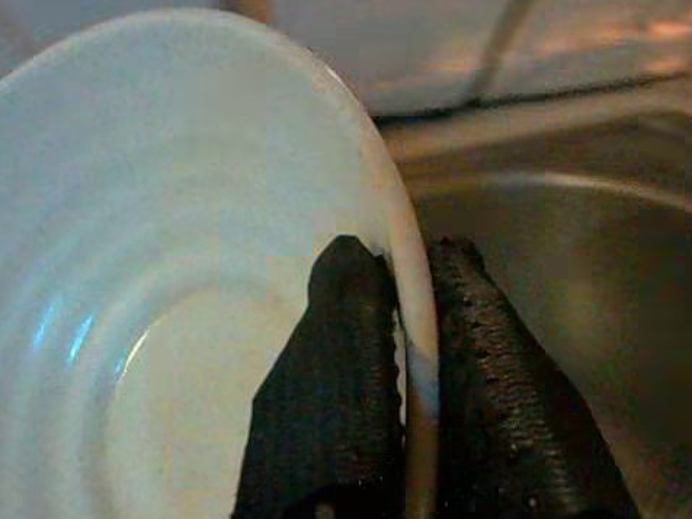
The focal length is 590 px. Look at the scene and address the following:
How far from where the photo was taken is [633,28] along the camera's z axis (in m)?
0.407

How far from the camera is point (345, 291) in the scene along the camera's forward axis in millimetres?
76

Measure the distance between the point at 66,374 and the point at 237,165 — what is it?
0.077 m

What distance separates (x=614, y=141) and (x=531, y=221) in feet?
0.268

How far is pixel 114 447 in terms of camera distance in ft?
0.490

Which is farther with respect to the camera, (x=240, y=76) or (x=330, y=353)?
(x=240, y=76)

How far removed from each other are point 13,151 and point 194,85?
0.057 metres

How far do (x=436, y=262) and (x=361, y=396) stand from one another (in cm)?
2.6

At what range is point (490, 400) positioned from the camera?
0.206ft

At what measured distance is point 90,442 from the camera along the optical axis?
0.152 m

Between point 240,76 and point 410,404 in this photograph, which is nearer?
point 410,404

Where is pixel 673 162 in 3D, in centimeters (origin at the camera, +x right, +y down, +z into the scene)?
(19.5, -5.8, 33.2)

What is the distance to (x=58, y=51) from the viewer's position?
0.135 metres

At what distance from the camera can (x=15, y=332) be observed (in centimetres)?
16.0

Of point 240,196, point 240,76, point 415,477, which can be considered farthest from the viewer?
point 240,196

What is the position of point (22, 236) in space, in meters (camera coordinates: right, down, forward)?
(-0.088, -0.006, 0.158)

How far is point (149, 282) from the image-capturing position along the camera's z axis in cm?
15.7

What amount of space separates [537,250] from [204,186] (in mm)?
262

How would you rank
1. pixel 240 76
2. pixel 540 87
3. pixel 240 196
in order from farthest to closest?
1. pixel 540 87
2. pixel 240 196
3. pixel 240 76

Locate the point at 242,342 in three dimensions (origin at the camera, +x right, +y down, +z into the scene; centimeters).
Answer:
(-2.4, 1.9, 13.8)

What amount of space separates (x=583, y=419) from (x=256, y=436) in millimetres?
35

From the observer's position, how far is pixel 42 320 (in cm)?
16.1
